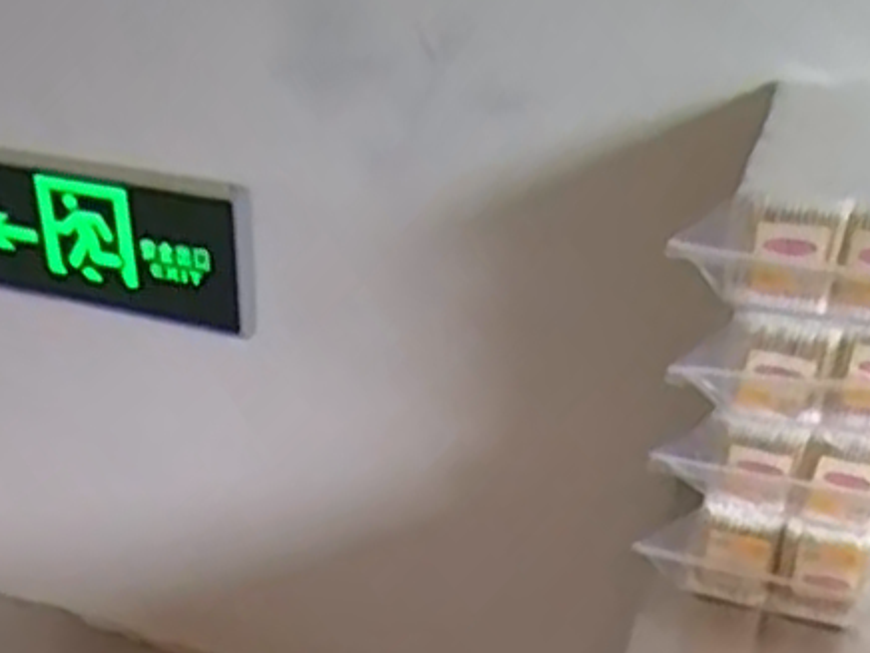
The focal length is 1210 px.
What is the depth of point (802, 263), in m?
0.688
